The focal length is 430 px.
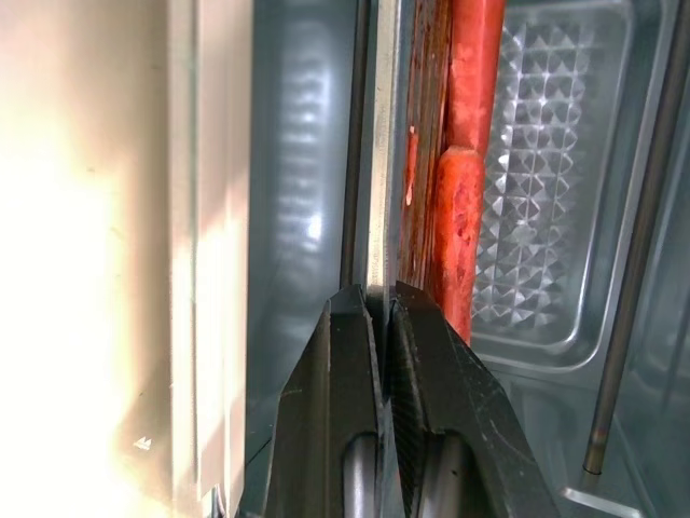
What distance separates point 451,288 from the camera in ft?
0.429

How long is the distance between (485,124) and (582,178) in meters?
0.178

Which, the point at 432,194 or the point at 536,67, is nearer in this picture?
the point at 432,194

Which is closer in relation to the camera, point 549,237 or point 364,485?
point 364,485

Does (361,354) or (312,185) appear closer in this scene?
(361,354)

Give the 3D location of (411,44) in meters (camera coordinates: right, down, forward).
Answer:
(0.015, -0.044, 0.086)

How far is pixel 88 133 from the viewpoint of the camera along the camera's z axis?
14.0 centimetres

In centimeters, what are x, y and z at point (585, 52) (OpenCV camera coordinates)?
(15.3, -12.9, 25.9)

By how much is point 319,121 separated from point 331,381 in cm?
24.6

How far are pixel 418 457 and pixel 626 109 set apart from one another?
28.3cm

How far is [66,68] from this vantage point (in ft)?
0.434

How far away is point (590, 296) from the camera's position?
0.928 ft

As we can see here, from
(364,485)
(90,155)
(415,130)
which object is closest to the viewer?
(364,485)

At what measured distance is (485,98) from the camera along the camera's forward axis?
131 millimetres

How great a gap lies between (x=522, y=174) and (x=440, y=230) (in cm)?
18.9

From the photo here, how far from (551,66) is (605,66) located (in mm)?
30

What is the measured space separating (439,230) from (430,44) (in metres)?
0.050

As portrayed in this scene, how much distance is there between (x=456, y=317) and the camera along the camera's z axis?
13.4 cm

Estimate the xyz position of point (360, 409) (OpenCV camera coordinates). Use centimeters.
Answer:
(0.3, 2.1, 6.1)

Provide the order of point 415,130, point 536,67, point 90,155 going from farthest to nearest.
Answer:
point 536,67 > point 90,155 > point 415,130

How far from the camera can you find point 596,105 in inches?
10.33

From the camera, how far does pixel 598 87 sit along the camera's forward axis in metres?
0.260

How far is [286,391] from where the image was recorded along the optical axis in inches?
2.59
